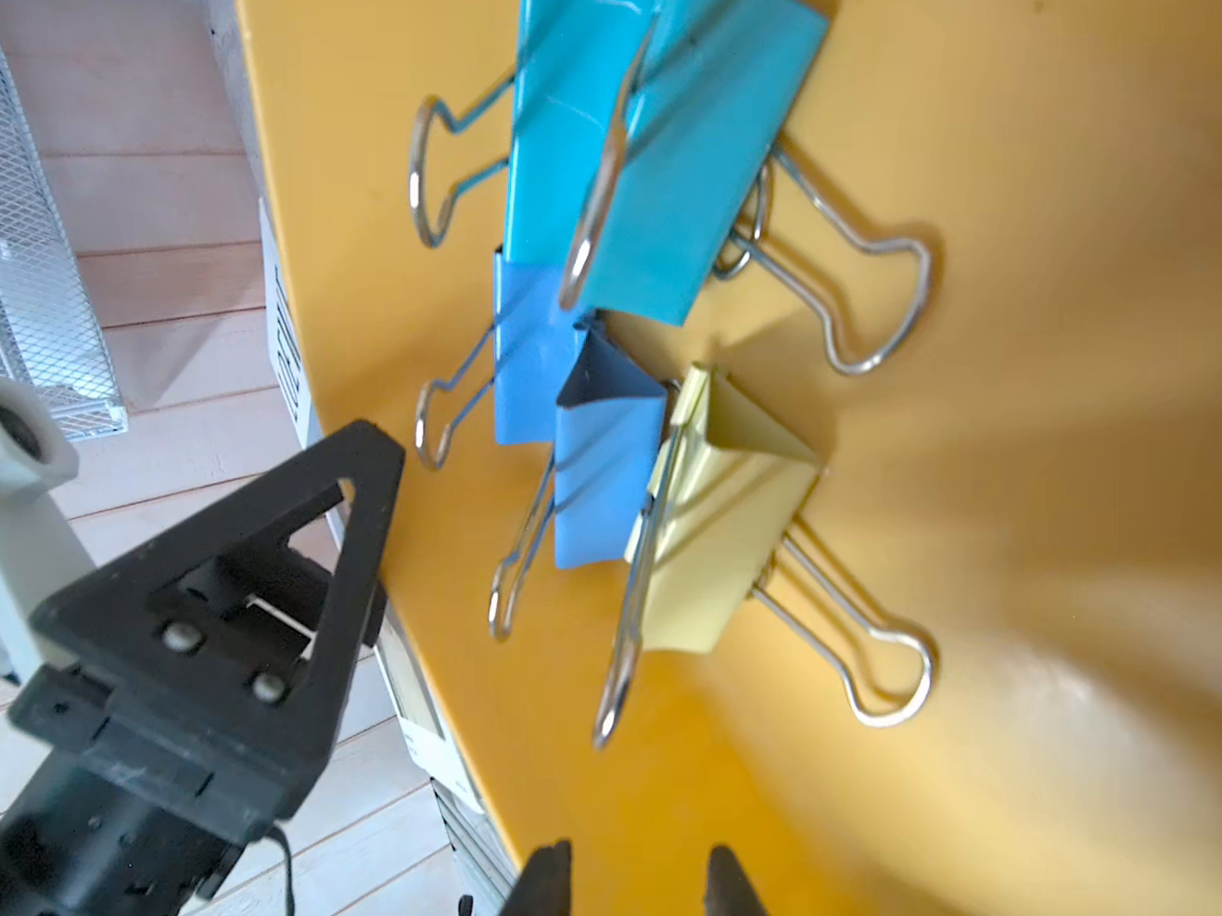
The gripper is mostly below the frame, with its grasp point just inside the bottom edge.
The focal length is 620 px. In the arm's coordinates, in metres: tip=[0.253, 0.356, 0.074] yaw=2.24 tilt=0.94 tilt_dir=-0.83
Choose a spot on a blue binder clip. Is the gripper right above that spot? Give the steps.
Blue binder clip: at (583, 15)
Going straight down, the gripper lands at: (872, 707)
Gap right in the picture ≈ -0.075 m
Gap up in the picture ≈ 0.110 m
Picture right, in the arm's axes = (cos(yaw), sin(yaw)) = (cos(2.24), sin(2.24)) = (-0.620, 0.784)
Picture up, in the arm's axes = (-sin(yaw), cos(yaw)) = (-0.784, -0.620)
Move = gap right × picture right + gap up × picture up = -0.075 × (-0.620, 0.784) + 0.110 × (-0.784, -0.620) = (-0.040, -0.127) m
Goal = tip + move = (0.253, 0.356) + (-0.040, -0.127) = (0.213, 0.229) m
Distance to move = √((-0.040)² + (-0.127)²) = 0.133 m
Lined up (within 0.02 m)? 0.133 ≥ 0.02, so no
